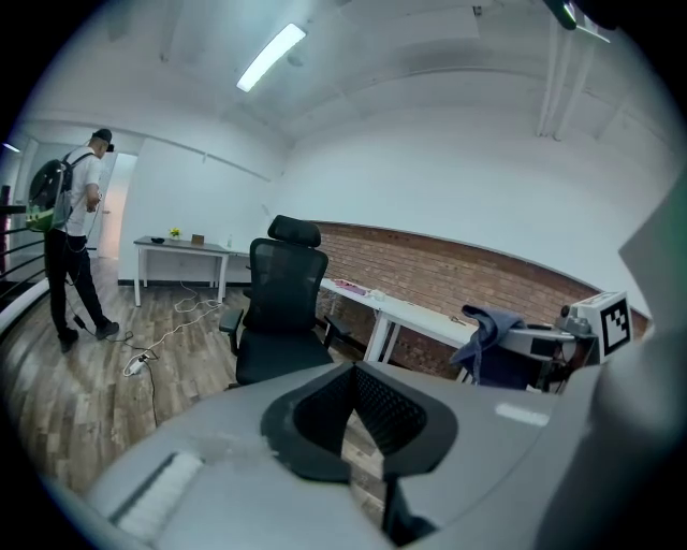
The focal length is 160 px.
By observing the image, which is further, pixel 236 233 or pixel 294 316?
pixel 236 233

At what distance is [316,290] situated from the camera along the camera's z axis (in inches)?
42.89

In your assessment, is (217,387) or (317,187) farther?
(317,187)

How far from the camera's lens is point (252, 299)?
2.930 ft

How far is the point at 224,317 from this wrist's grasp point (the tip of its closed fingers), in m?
0.78

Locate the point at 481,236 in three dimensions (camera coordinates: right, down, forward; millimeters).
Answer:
(1100, -389, 1103)

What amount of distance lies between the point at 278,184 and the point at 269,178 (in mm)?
200

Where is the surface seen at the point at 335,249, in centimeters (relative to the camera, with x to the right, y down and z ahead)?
(-18.3, -44.1, 208.4)

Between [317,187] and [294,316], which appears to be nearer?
[294,316]

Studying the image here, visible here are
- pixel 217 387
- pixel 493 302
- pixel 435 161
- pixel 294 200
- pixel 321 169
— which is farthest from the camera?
pixel 294 200

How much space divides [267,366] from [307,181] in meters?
2.57

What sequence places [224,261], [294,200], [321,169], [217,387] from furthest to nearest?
1. [294,200]
2. [321,169]
3. [224,261]
4. [217,387]

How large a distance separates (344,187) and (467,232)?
150.0cm

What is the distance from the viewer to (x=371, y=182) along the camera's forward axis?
1.66m

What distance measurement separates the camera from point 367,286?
1.81 m

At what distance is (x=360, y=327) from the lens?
1.85 m

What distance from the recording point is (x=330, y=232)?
2141 millimetres

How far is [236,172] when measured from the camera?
6.696 feet

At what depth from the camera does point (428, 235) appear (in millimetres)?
1357

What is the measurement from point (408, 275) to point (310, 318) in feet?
3.39

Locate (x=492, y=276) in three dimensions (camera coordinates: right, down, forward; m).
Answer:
(1.236, -0.060, 1.135)

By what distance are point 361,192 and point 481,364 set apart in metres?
1.96

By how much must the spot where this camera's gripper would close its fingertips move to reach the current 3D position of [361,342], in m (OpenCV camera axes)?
(0.131, 0.641, 1.731)

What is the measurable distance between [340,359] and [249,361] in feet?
3.64

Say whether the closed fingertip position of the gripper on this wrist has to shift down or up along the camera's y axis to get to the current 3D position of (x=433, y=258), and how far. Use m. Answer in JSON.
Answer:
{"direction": "up", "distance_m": 0.292}

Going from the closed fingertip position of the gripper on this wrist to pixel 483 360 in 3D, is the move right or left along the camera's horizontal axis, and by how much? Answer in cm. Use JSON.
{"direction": "right", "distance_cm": 15.7}

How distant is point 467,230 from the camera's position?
45.93 inches
